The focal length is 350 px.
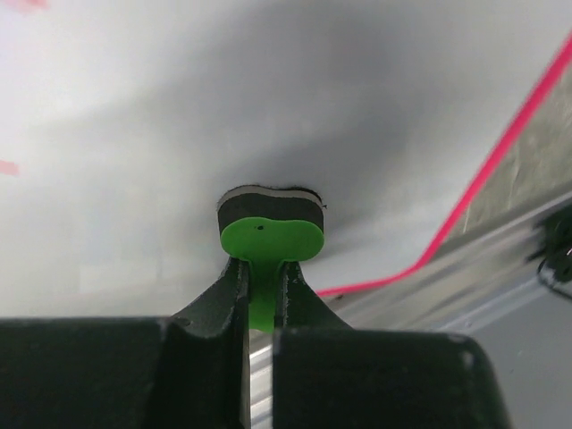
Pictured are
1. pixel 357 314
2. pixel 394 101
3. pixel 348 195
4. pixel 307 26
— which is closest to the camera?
pixel 307 26

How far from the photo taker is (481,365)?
0.109ft

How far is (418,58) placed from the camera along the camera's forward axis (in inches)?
4.30

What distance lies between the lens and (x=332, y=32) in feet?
0.326

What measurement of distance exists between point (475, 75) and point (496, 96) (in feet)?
0.046

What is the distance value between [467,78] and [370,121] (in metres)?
0.035

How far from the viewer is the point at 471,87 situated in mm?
119

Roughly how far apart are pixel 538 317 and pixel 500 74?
11.94 inches

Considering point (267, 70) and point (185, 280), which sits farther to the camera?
point (185, 280)

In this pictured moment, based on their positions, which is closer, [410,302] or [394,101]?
[394,101]

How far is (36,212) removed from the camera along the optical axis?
12.3 centimetres

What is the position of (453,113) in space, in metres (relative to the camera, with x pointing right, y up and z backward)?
(0.061, 0.037, -0.125)

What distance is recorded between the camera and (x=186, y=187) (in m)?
0.128

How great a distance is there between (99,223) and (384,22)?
0.119 meters

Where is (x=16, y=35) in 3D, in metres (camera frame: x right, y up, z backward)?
(-0.068, 0.046, -0.088)

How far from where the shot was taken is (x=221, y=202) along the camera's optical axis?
0.131 m

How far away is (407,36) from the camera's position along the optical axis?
104mm

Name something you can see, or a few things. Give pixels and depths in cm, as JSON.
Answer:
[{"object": "green eraser", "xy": [269, 239], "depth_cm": 12.4}]
